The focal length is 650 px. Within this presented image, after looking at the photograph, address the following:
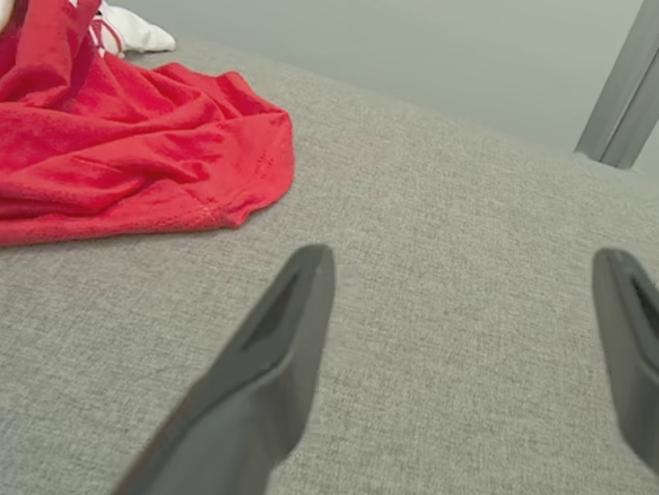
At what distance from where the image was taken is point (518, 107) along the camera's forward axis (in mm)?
716

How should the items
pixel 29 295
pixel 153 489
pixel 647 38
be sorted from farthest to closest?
pixel 647 38 > pixel 29 295 > pixel 153 489

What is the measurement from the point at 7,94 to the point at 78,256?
7.9cm

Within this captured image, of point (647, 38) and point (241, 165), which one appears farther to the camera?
point (647, 38)

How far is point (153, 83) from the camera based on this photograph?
33.2 cm

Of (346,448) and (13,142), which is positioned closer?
(346,448)

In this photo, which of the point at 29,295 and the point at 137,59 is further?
the point at 137,59

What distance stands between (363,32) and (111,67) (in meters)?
0.438

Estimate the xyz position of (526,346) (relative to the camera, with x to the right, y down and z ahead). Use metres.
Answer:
(0.082, 0.040, 0.254)

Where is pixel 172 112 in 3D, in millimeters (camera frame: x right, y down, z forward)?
(-70, -64, 316)

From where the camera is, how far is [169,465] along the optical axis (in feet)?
0.231

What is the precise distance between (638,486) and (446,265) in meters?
0.121

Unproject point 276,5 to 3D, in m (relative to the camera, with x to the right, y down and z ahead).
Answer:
(-0.054, -0.269, 0.723)

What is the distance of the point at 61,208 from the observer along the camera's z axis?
0.259 m

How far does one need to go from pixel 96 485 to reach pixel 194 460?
13.9cm

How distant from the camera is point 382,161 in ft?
1.149

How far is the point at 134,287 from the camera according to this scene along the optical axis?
24.9 centimetres

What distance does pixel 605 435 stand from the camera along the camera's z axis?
0.739 ft

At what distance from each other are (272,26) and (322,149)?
0.441m

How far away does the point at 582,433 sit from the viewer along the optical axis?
0.738 ft

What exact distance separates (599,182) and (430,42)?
1.192 ft

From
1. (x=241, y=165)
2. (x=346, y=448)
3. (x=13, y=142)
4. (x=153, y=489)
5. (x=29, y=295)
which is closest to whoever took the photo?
(x=153, y=489)

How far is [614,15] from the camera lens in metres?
0.631
